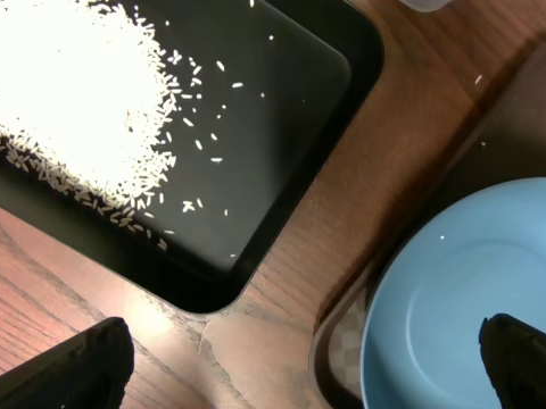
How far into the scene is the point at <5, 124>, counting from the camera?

roughly 0.232 meters

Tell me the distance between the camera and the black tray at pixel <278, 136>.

roughly 0.232 meters

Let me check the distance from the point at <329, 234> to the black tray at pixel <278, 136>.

roughly 0.071 meters

